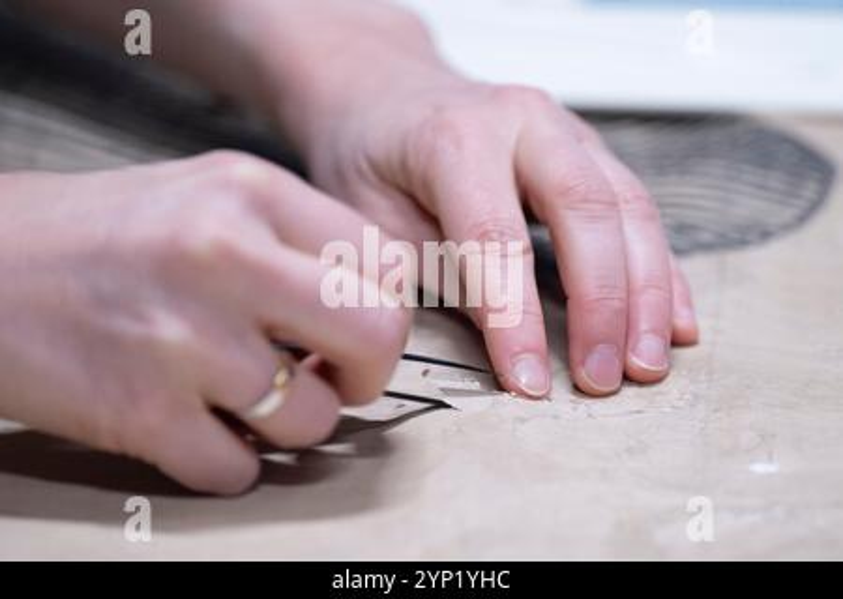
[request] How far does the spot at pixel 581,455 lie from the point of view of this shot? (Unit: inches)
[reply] 20.8
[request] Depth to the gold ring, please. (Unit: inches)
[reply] 19.3
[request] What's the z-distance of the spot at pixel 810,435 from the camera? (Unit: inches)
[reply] 21.5
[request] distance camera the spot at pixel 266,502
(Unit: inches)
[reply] 20.0
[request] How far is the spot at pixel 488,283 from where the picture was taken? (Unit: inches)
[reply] 22.7
